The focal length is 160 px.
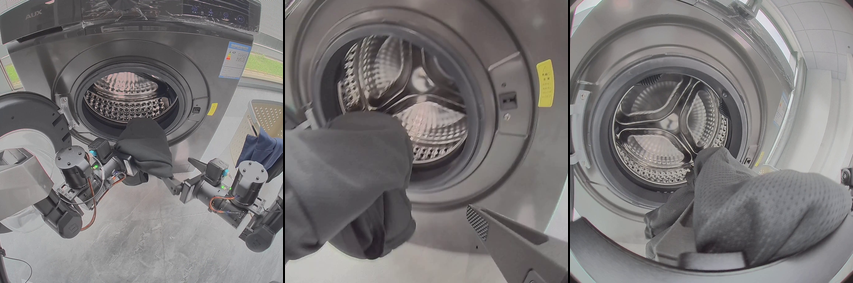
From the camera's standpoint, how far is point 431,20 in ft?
0.533

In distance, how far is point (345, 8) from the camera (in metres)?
0.163

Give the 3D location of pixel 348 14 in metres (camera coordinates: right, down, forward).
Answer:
(-0.104, -0.184, 0.168)

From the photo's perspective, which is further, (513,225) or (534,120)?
(534,120)

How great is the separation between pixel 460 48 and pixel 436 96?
1.110 ft

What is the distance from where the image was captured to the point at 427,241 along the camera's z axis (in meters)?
0.464

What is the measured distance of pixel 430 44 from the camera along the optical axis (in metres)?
0.175

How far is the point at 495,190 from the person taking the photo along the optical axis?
0.278 meters

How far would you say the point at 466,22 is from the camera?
0.155 metres

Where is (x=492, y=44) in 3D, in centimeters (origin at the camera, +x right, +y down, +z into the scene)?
(8.0, -10.7, 16.3)

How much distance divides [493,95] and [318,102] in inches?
12.38

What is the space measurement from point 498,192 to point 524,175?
0.179ft

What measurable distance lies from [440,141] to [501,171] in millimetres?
340

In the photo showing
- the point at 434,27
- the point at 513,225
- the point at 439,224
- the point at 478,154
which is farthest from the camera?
the point at 439,224

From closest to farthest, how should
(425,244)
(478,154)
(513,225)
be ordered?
(513,225)
(478,154)
(425,244)

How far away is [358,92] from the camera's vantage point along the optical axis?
22.06 inches

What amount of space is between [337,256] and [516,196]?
0.654 m

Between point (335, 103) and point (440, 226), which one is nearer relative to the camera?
point (335, 103)

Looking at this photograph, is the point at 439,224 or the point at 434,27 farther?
the point at 439,224

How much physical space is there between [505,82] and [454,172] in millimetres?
163

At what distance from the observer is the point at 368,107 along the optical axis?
1.971 feet

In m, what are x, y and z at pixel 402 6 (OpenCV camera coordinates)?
(-0.021, -0.166, 0.156)

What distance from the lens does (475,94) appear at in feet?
0.658
